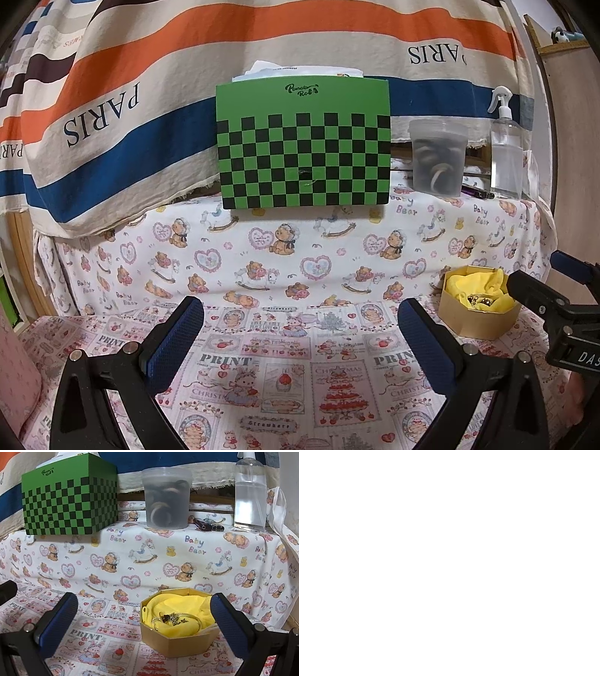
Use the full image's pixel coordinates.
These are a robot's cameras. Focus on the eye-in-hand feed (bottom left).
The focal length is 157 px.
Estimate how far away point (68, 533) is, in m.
0.245
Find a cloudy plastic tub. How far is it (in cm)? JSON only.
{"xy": [166, 498], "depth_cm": 24.6}
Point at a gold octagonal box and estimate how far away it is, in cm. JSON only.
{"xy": [176, 644], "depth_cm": 15.7}
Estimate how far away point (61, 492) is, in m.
0.222
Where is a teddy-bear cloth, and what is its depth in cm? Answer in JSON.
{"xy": [146, 560], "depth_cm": 26.3}
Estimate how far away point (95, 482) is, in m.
0.232
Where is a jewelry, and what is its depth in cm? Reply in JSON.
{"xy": [172, 617], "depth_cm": 22.5}
